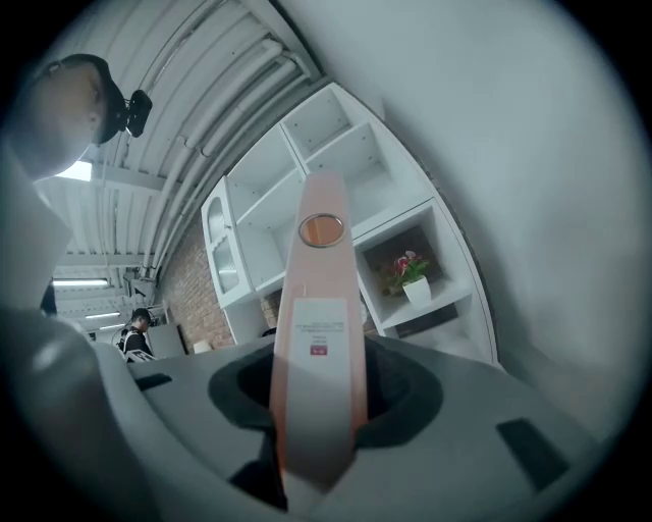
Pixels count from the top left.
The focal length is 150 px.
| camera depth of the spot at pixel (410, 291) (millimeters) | 392 |
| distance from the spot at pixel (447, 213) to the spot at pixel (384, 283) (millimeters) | 415 |
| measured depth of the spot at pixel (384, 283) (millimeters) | 664 |
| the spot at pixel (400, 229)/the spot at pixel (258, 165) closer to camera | spot at pixel (400, 229) |
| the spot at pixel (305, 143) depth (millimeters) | 684 |
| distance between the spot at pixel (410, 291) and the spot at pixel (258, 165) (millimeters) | 901 |
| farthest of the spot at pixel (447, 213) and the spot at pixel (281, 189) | spot at pixel (281, 189) |
